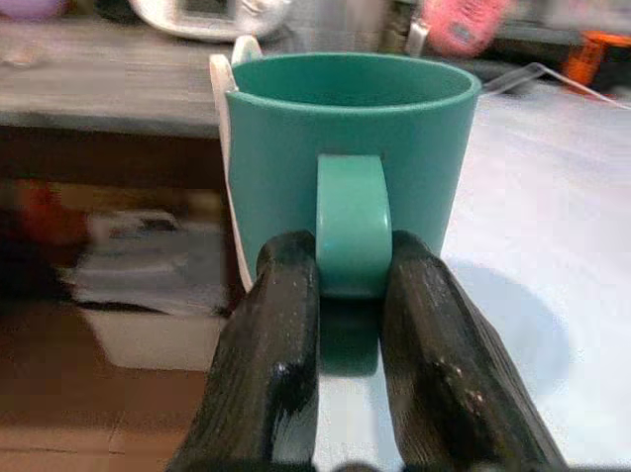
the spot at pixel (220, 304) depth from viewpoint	85.7 cm
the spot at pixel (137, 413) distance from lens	90.0 cm
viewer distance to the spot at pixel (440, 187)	11.5 cm
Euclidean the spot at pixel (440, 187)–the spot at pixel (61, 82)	50.3 cm
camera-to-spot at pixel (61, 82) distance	46.0 cm
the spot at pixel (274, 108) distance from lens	9.3 cm
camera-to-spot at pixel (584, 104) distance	57.1 cm
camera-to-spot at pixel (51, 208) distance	100.5 cm
